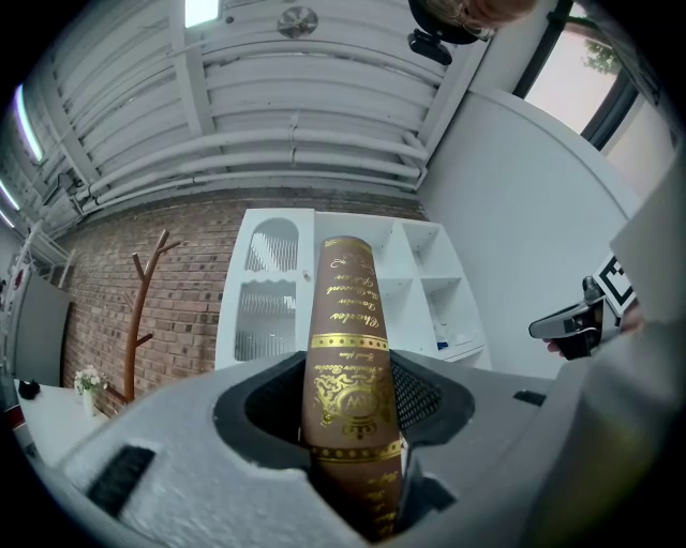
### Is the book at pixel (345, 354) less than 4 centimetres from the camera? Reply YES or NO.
NO.

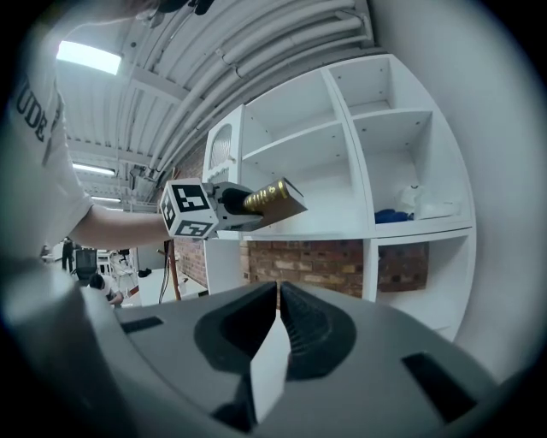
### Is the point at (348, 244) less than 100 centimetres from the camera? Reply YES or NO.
YES.

